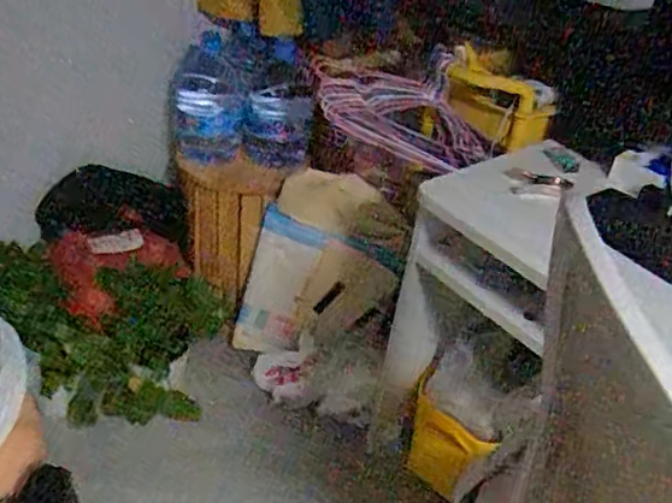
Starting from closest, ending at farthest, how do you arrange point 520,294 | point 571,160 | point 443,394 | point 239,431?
point 520,294
point 571,160
point 443,394
point 239,431

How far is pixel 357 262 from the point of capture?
1.711 m

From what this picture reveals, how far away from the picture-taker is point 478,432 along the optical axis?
1429mm

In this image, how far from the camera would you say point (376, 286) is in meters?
1.698

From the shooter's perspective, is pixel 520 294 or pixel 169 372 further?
pixel 169 372

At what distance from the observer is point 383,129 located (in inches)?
57.82

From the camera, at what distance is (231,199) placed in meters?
1.766

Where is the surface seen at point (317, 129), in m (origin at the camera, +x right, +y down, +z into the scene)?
(-0.044, -0.291, 1.628)

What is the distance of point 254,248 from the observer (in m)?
1.796

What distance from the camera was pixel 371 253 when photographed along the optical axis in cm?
168.6

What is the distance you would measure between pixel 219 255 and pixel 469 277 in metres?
0.793

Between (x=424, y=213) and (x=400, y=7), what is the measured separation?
0.450 meters

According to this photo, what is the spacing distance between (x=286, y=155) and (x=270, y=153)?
0.138 ft

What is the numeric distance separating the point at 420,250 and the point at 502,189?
0.200 m

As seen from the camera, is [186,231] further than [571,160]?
Yes

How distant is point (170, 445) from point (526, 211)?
98.8cm

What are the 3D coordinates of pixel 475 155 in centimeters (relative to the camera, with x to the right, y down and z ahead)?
(29.3, -20.1, 143.9)

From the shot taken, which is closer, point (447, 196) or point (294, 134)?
point (447, 196)

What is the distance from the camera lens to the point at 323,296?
1.756 meters

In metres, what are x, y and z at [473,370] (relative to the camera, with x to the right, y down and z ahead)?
(0.296, 0.255, 1.471)

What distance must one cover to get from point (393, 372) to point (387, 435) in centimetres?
14.8

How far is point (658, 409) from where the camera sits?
1.088 m

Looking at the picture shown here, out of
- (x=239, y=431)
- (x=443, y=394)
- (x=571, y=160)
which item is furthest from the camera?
(x=239, y=431)
